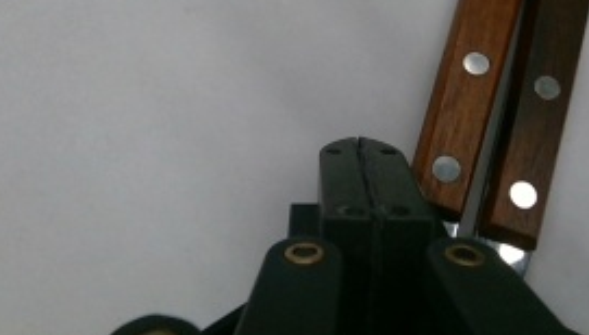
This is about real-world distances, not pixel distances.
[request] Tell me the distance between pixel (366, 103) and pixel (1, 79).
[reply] 0.092 metres
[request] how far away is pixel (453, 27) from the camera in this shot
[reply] 0.114 metres
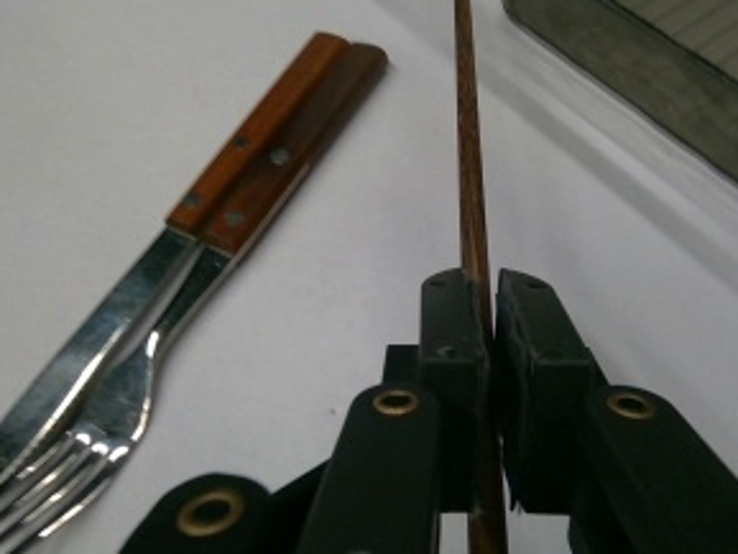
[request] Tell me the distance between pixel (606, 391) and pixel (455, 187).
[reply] 0.121 metres
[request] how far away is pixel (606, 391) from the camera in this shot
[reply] 0.069 metres
